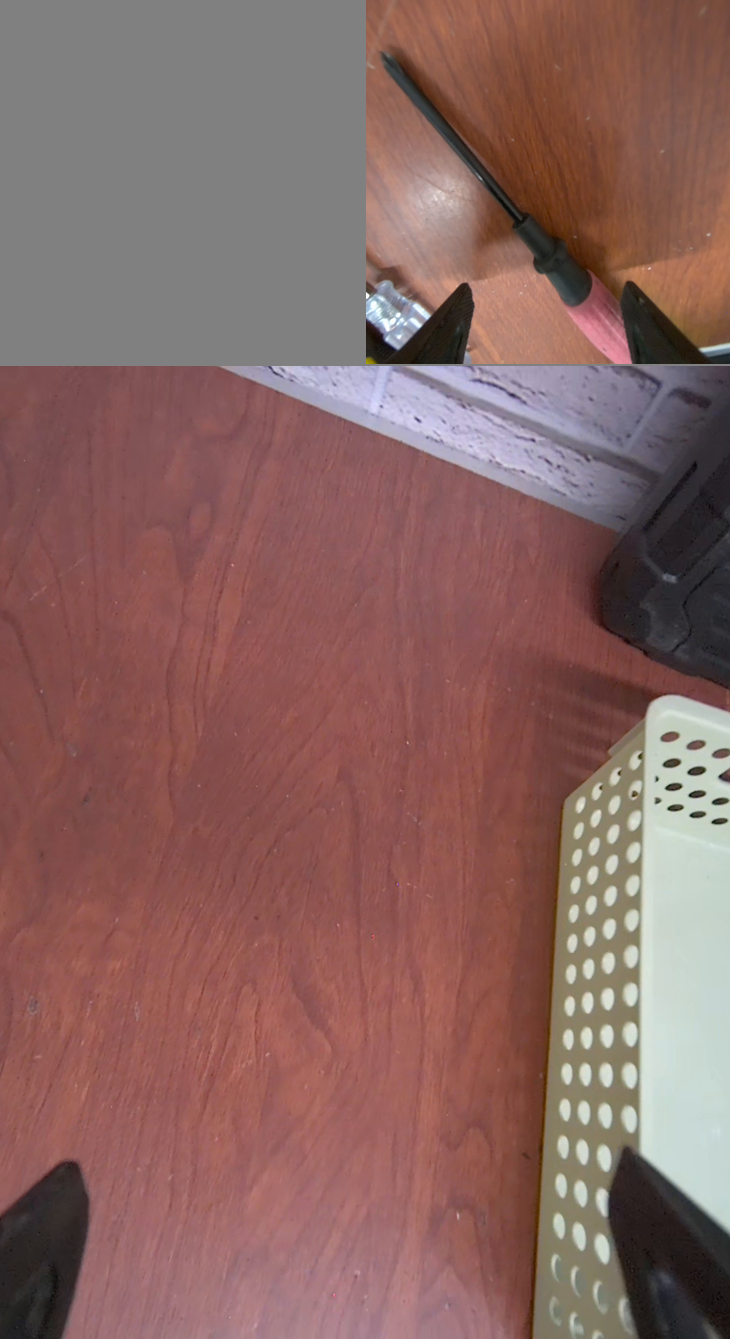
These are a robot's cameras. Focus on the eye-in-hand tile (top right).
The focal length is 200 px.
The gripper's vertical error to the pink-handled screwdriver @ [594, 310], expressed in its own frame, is 4 mm down.
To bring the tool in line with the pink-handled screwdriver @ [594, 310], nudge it right.
